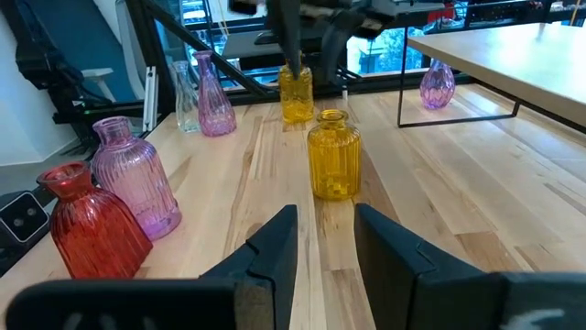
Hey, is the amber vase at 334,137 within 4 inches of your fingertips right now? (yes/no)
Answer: no
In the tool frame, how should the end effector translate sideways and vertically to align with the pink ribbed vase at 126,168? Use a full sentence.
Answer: To center the pink ribbed vase at 126,168 on the tool axis, the gripper moves 7.0 inches to the left and 1.8 inches down.
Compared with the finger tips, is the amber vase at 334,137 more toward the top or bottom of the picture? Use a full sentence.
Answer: The amber vase at 334,137 is nearer the top of the picture than the finger tips.
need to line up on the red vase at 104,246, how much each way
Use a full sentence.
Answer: The horizontal and vertical correction to target the red vase at 104,246 is 7.1 inches to the left and 3.9 inches down.
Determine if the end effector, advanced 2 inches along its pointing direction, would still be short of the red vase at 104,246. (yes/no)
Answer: yes
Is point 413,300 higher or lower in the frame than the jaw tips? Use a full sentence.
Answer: Point 413,300 is lower in the frame.
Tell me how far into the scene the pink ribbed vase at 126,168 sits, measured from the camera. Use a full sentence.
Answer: The distance between the lens and the pink ribbed vase at 126,168 is 11.2 inches.
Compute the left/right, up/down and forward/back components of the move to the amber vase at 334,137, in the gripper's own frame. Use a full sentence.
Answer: Measured from the fingertips in the gripper's frame, the amber vase at 334,137 lies 1.1 inches to the right, 1.1 inches down and 8.5 inches forward.
